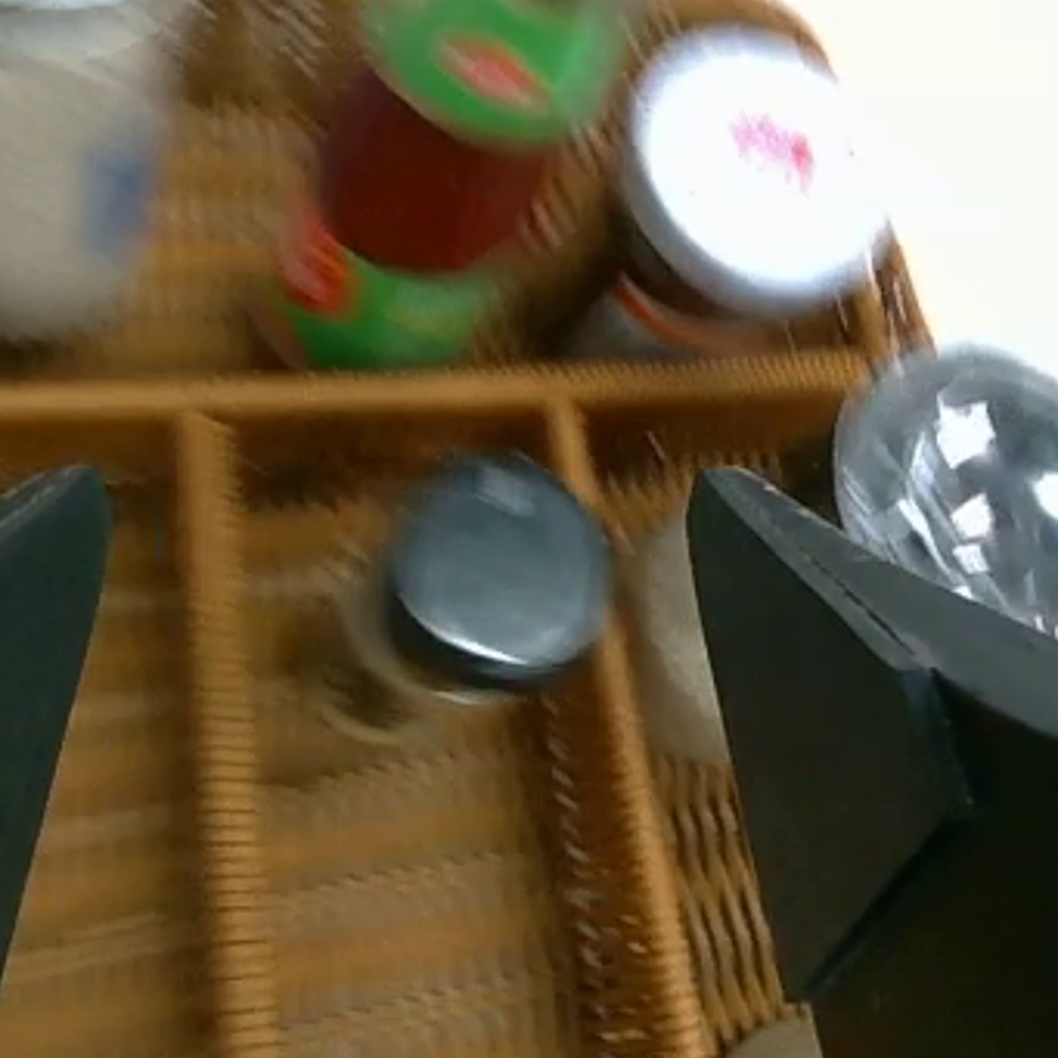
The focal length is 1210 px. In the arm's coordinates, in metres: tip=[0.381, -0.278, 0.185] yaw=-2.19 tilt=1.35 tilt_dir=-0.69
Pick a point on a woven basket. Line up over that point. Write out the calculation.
Woven basket: at (510, 901)
Where the gripper would land: (246, 674)
Gap right in the image ≈ 0.074 m
Gap up in the image ≈ -0.040 m
Image right, in the arm's axes = (cos(yaw), sin(yaw)) = (cos(-2.19), sin(-2.19)) = (-0.580, -0.814)
Image up, in the arm's axes = (-sin(yaw), cos(yaw)) = (0.814, -0.580)
Move = gap right * image right + gap up * image up = 0.074 * (-0.580, -0.814) + (-0.040) * (0.814, -0.580) = (-0.075, -0.037) m
Goal = tip + move = (0.381, -0.278) + (-0.075, -0.037) = (0.306, -0.315) m
Distance to move = sqrt((-0.075)^2 + (-0.037)^2) = 0.084 m
Lined up before the move (within 0.02 m)? 0.084 >= 0.02, so no
